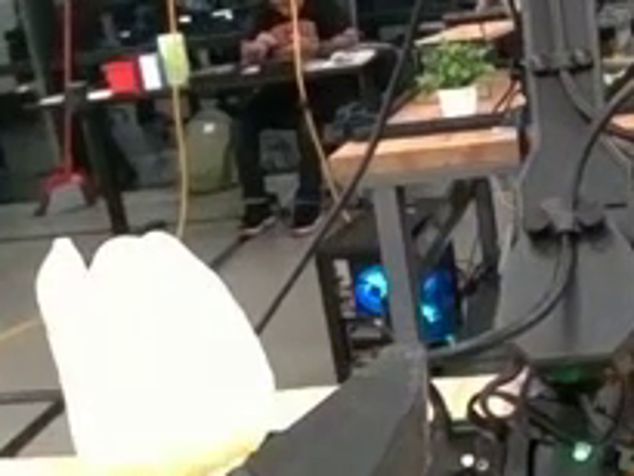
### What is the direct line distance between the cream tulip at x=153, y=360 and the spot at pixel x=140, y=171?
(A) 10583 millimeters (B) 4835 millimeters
(B)

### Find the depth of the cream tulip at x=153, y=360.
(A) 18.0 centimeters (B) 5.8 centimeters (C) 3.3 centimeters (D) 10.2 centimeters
(A)

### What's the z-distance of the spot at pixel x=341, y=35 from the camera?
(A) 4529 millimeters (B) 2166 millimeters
(A)

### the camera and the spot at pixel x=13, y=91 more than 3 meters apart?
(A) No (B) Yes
(B)

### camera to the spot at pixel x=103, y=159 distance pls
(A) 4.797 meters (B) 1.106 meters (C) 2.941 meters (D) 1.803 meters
(A)

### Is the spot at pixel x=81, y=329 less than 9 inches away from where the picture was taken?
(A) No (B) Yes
(B)

